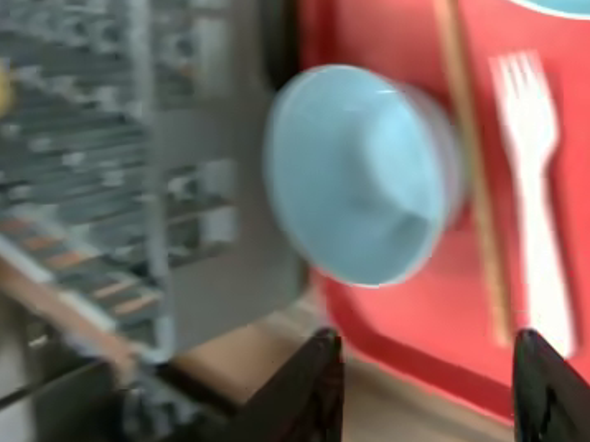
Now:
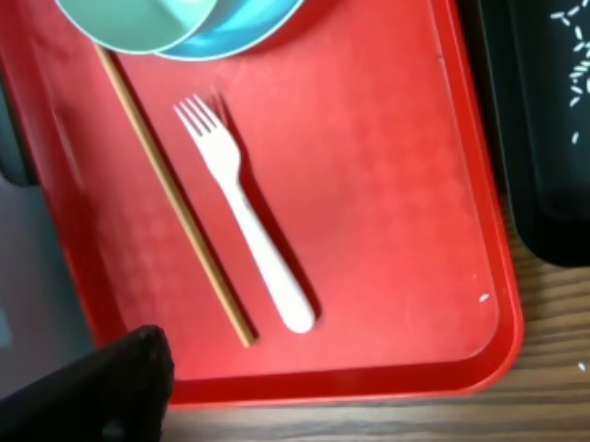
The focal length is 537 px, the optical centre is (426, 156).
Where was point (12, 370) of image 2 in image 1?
[229, 269]
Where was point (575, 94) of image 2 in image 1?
out of view
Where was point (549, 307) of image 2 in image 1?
out of view
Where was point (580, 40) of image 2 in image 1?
out of view
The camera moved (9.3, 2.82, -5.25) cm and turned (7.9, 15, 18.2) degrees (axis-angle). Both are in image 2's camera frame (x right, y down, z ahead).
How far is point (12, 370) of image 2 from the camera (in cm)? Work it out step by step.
In image 1: (229, 269)
Lens distortion: too large to triangulate
Depth by eye: about 33.9 cm
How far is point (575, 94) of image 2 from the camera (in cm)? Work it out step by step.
In image 1: out of view, so can't triangulate
Depth by eye: about 27.0 cm
